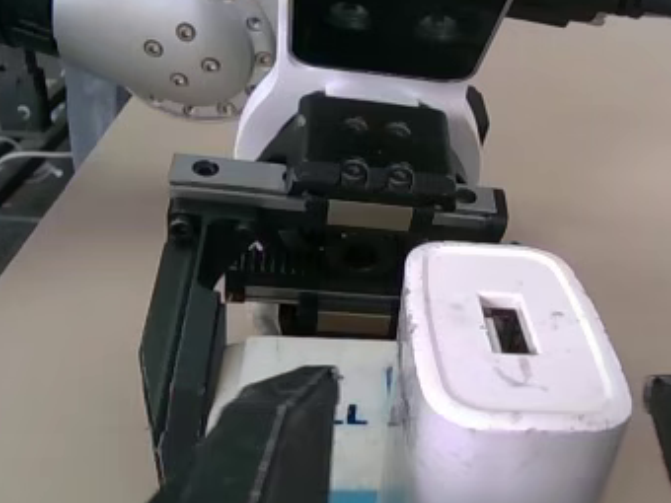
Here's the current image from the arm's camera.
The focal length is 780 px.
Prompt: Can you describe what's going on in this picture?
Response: A black and silver robotic gripper is at a beige tabletop, with a white rounded block and a flat white item with blue printing in front of it.

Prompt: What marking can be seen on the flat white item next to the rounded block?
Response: Dark blue letters, including "LL"

Prompt: Guess how far the spot at (494, 460) is from the lens. I need it in mm.
Response: approx. 80 millimetres

Prompt: Determine whether the spot at pixel (249, 348) is positioned farther from the camera than the spot at pixel (188, 64).
Response: no

Prompt: The spot at pixel (419, 281) to the spot at (494, 460), how far, in mm?
Response: approx. 29 millimetres

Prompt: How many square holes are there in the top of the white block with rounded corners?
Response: There is one square hole in the top of the block.

